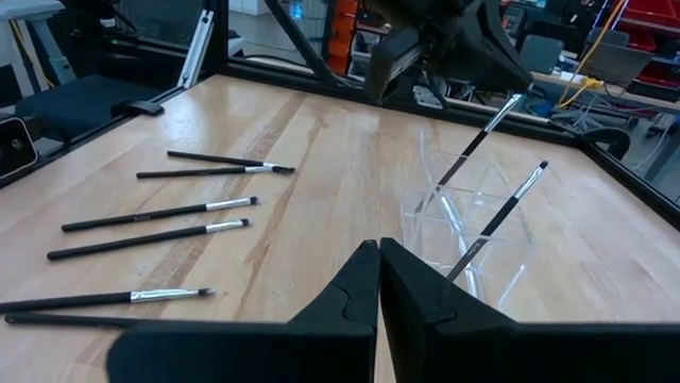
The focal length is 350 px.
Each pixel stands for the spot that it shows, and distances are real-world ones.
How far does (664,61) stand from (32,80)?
15.527ft

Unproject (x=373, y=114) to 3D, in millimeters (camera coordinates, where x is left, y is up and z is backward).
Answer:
(-57, 140, -609)

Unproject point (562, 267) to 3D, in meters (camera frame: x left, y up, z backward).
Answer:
(-0.212, -0.069, -0.331)

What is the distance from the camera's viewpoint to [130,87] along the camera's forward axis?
46.19 inches

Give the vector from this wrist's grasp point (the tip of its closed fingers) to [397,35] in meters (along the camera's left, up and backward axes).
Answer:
(-0.031, 0.133, -0.141)

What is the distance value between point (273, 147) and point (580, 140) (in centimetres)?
57.5

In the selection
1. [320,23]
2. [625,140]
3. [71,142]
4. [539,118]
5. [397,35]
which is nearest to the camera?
[397,35]

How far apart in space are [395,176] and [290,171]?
0.130m

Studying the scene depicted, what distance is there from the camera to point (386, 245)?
0.099 meters

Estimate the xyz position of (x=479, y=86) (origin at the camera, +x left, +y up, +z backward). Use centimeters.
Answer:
(-11.6, 9.0, -28.9)

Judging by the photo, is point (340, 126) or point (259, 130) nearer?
point (259, 130)

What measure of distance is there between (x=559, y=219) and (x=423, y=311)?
0.422 m

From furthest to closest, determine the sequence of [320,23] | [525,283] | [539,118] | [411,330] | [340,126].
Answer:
[320,23] > [539,118] > [340,126] > [525,283] > [411,330]

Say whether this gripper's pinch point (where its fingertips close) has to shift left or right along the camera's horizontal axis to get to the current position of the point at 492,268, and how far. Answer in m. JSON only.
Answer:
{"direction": "right", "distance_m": 0.126}

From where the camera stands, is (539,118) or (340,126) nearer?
(340,126)

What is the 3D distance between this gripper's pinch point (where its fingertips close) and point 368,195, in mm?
272

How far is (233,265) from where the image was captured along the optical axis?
0.263 metres

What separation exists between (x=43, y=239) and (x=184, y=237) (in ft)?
0.313

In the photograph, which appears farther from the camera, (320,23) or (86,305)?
(320,23)

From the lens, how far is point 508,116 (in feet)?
2.247

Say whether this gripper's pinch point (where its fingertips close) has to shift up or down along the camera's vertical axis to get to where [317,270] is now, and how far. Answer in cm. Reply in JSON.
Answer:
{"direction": "down", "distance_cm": 4.1}

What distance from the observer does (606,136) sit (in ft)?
2.105

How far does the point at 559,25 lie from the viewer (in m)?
1.833

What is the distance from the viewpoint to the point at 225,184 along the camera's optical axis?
35.0cm

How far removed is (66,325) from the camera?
20.4cm

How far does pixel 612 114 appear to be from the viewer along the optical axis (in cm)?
338.8

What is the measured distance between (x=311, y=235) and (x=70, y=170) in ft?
0.773
